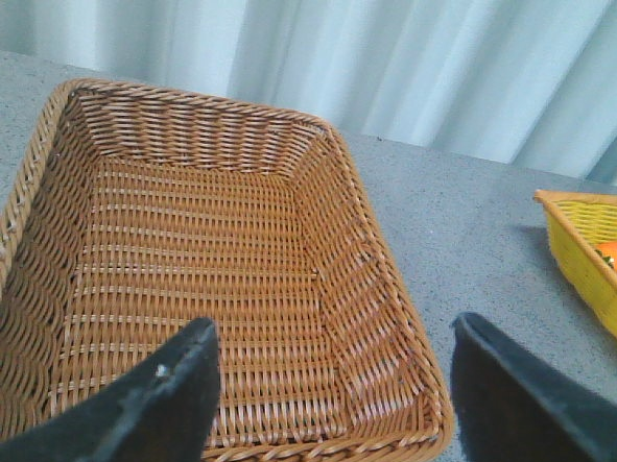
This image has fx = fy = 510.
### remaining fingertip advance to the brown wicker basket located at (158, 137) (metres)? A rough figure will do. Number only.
0.35

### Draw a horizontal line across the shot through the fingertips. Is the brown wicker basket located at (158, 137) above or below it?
above

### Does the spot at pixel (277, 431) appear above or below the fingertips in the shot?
below

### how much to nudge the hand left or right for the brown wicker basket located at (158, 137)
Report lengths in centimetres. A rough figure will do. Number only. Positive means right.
-15

